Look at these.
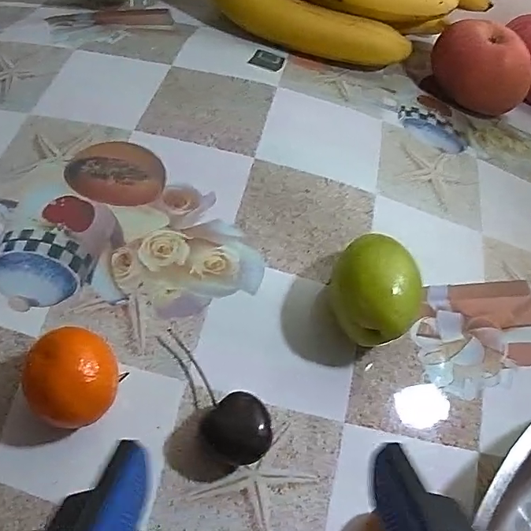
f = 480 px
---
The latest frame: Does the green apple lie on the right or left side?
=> right
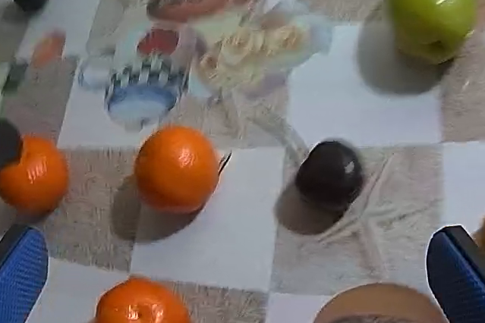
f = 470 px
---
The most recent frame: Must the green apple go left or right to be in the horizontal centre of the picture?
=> left
